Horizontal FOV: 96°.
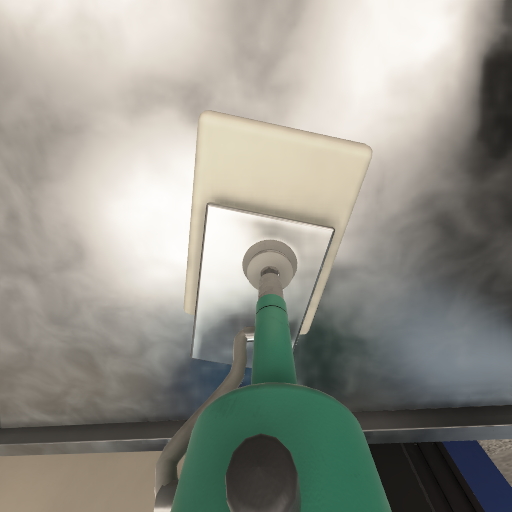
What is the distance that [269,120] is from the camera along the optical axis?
18.2 cm

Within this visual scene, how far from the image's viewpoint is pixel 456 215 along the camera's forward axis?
206 mm

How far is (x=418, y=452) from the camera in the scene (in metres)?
0.511

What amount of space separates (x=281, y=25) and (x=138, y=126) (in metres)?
0.130

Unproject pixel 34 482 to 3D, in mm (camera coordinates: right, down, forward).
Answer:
(-1002, 1024, 1031)

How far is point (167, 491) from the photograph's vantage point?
2.36 inches

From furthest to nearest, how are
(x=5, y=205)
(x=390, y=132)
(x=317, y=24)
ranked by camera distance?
(x=5, y=205) → (x=390, y=132) → (x=317, y=24)

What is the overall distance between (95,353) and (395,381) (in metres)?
0.385

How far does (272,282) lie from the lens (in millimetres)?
146

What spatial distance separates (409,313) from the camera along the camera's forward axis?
24.9 cm

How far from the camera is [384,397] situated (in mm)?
303

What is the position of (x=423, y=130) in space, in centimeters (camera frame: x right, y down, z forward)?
(13.3, -9.9, 18.1)

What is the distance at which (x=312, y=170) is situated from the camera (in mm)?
168

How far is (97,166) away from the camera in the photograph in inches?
7.92

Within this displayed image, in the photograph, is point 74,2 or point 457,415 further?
point 457,415

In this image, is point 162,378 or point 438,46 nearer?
point 438,46

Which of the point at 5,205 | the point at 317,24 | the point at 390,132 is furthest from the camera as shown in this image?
the point at 5,205

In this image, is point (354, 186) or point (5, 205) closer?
point (354, 186)

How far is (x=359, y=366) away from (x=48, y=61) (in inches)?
16.44

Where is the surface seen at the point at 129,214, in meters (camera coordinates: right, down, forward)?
(-0.121, -0.040, 0.217)

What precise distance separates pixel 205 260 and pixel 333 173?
11.9 cm

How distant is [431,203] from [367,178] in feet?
0.208

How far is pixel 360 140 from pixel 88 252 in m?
0.277
